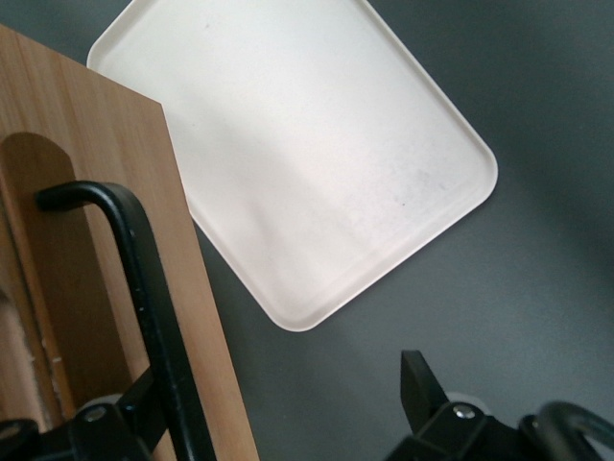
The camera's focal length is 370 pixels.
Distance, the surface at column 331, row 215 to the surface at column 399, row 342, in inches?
approx. 5.8in
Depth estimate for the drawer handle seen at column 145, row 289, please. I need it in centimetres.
approx. 11.5cm
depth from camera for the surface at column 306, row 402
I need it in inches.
approx. 15.9in
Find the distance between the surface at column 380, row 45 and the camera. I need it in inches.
approx. 13.8in
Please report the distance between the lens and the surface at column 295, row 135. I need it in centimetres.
approx. 37.4cm
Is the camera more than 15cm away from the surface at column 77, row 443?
no
